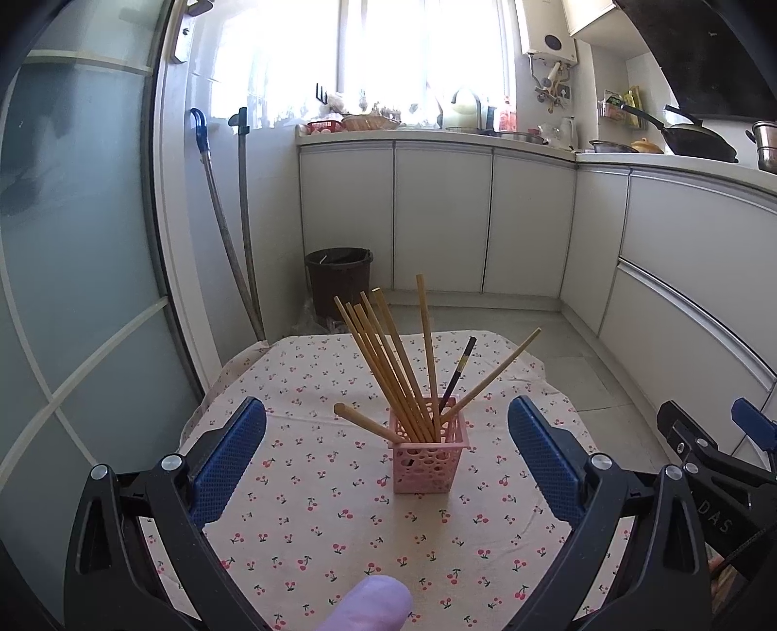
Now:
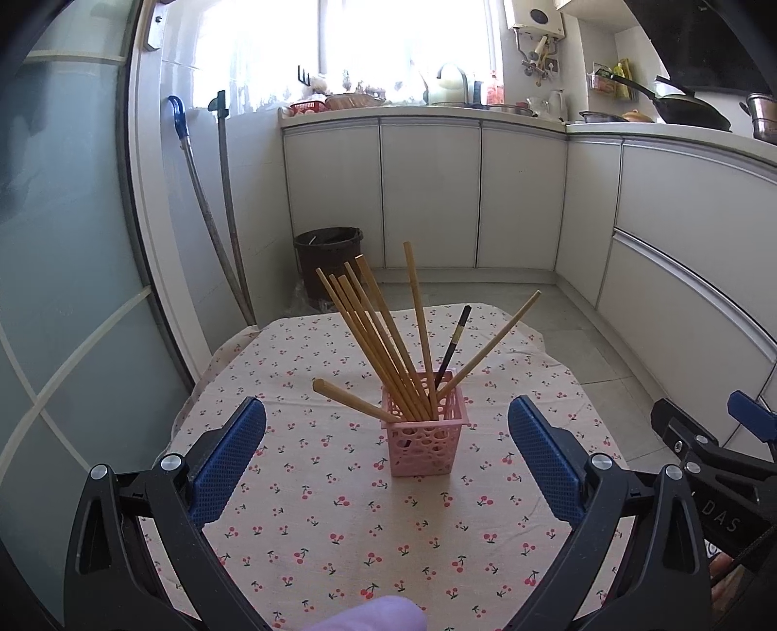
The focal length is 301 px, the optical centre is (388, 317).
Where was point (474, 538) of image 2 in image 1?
[468, 552]
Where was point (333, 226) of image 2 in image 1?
[344, 246]
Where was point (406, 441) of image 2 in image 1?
[410, 460]
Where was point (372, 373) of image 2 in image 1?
[379, 395]
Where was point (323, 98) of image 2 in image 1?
[340, 118]
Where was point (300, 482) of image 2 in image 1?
[306, 494]
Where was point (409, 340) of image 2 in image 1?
[415, 364]
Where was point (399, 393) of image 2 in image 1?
[405, 416]
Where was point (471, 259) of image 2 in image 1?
[478, 285]
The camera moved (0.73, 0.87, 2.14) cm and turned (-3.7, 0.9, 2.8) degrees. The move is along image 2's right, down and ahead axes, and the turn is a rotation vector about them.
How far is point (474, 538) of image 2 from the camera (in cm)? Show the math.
In image 1: (468, 552)
Lens distortion: too large to triangulate
Depth ≈ 22.7 cm
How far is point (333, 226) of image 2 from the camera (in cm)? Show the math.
In image 1: (344, 246)
Lens distortion: small
With the camera's turn undone = (344, 246) rotated by (3.7, -0.9, -2.8) degrees = (334, 227)
Parallax in x = 334 - 333 = 1 px, too small to triangulate
Depth ≈ 120.8 cm
